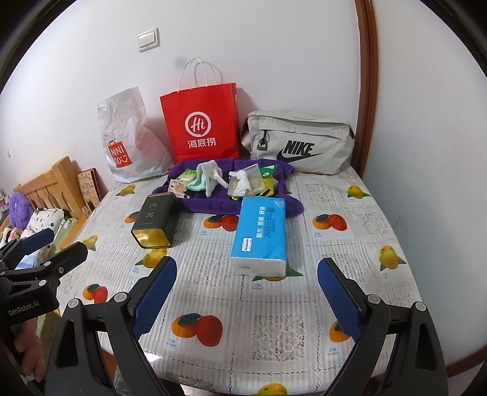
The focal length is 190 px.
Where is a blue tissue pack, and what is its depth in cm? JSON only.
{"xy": [257, 253], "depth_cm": 28.5}
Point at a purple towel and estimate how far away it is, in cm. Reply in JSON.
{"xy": [218, 204], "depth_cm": 42.7}
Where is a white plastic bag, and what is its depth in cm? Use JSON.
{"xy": [136, 154], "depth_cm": 50.8}
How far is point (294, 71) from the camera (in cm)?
51.8
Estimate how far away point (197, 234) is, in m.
0.401
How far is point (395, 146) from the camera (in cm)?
46.0
